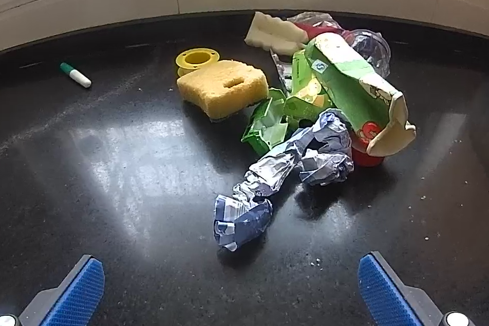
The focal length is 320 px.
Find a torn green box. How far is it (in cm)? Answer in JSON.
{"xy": [268, 127], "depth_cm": 29.4}
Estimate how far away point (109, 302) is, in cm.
20.5
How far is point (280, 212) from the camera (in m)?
0.253
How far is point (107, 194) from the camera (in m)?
0.272
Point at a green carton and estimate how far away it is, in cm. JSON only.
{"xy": [350, 86], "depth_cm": 27.2}
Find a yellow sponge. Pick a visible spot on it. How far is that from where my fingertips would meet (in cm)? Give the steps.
Where the fingertips would meet: pixel (226, 249), depth ≈ 13.1 cm
Yellow sponge: pixel (222, 86), depth ≈ 28.7 cm
Forward = object depth - fingertip depth = 28.7 - 13.1 = 15.6 cm
Right of the fingertips ≈ -0.4 cm
Down from the fingertips ≈ -11.0 cm
Distance = √(forward² + right² + down²) = √(15.6² + (-0.4)² + (-11.0)²) = 19.1 cm
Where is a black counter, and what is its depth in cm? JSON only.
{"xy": [73, 194], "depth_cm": 27.3}
